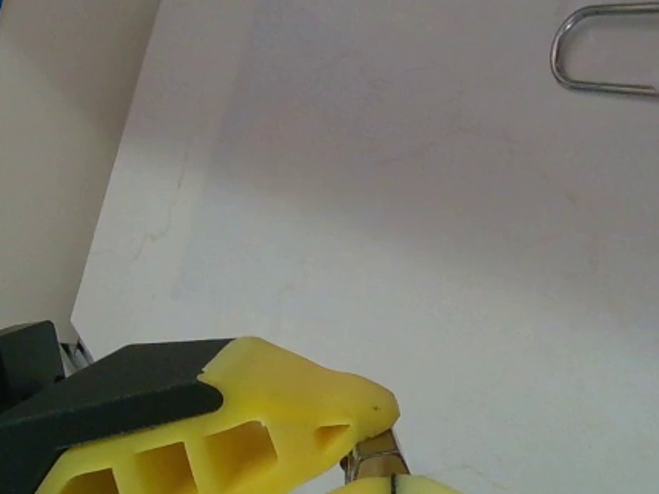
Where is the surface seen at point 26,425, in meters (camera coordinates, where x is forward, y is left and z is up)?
(0.093, 0.045, -0.027)

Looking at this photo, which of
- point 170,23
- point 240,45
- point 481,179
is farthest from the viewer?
point 170,23

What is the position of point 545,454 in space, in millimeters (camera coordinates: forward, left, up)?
(198, -75, -72)

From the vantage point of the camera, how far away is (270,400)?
10.3 centimetres

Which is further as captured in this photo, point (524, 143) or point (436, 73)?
point (436, 73)

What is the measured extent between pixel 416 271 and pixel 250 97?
0.233m

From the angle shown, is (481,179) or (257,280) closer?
(481,179)

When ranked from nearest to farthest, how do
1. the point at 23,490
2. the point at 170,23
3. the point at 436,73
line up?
1. the point at 23,490
2. the point at 436,73
3. the point at 170,23

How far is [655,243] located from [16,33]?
0.667 meters

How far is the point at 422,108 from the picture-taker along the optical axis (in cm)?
29.2

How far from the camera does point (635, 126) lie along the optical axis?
0.201 meters

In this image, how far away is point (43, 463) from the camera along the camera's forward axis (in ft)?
0.306

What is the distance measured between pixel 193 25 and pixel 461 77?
1.215 feet

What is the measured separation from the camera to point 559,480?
19.1cm

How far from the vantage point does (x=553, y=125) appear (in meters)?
0.228

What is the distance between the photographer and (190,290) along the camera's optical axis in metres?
0.462

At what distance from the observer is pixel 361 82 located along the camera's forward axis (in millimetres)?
339

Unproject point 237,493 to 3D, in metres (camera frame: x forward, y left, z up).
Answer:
(0.101, 0.015, -0.042)

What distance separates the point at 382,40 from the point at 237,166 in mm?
153

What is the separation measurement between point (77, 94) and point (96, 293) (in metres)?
0.221

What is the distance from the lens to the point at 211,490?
0.328ft

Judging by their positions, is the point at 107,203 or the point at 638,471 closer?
the point at 638,471

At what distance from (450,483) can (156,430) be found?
163mm
